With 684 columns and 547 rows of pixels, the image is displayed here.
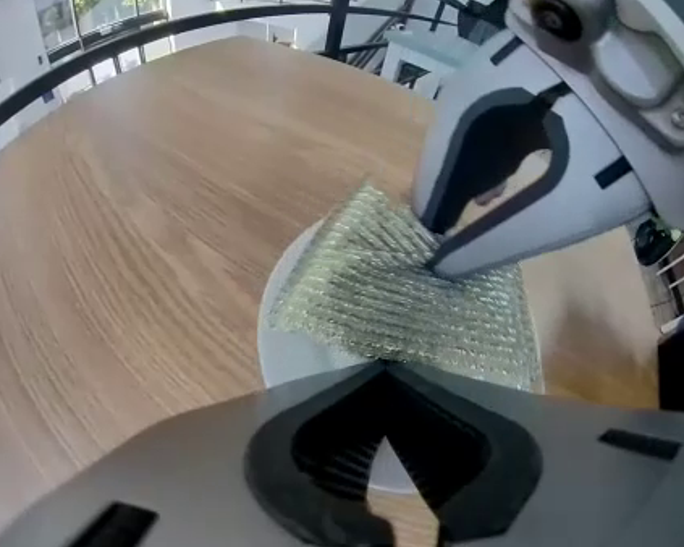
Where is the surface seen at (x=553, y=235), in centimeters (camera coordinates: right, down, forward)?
(9.5, -1.5, 8.4)

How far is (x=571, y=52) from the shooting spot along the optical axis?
0.062 m

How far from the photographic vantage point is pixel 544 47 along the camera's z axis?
0.069 m

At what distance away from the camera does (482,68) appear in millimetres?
84

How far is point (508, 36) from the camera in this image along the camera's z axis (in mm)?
74

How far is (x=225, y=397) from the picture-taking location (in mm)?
113

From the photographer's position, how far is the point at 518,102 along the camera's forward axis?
0.082 meters

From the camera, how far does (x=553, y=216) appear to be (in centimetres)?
8.4

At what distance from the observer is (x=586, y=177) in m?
0.075

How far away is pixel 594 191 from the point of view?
0.074 m
